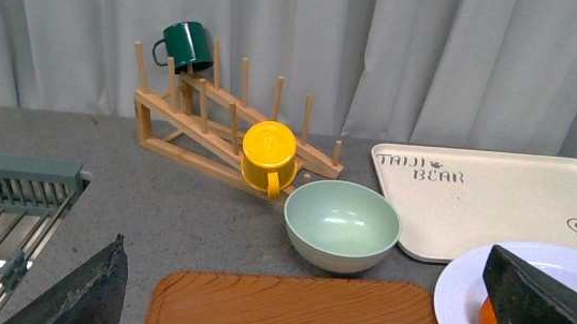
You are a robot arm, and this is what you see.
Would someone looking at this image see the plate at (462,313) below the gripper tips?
yes
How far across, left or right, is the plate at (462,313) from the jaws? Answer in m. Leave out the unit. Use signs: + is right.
+0.192
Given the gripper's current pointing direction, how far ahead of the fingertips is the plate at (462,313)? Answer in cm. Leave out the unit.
22.6
